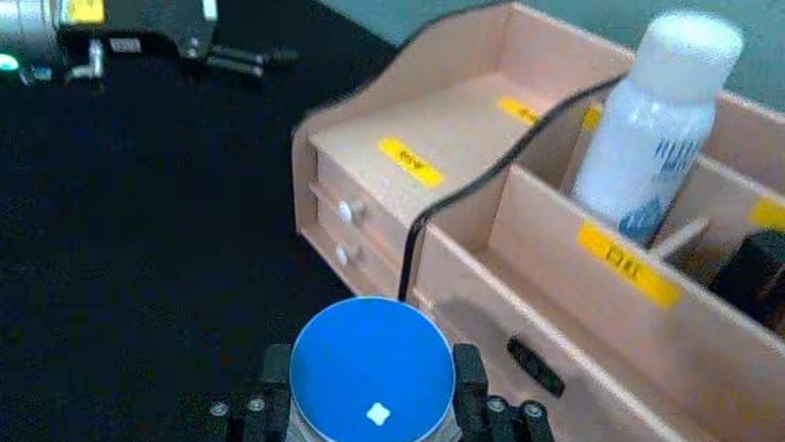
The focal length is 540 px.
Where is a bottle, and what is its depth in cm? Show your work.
Position in the image: (659, 113)
Opposite edges: (602, 218), (713, 15)
Size in the image = √((713 − 602)² + (218 − 15)²) = 231 px
Real size ≈ 9.8 cm
Depth = focal length × real size ÷ size in the image = 540 × 9.8 ÷ 231 = 22.9 cm
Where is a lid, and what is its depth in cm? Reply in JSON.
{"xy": [372, 376], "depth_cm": 15.3}
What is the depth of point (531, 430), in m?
0.13
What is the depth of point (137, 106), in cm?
50.8
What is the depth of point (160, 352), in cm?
31.0
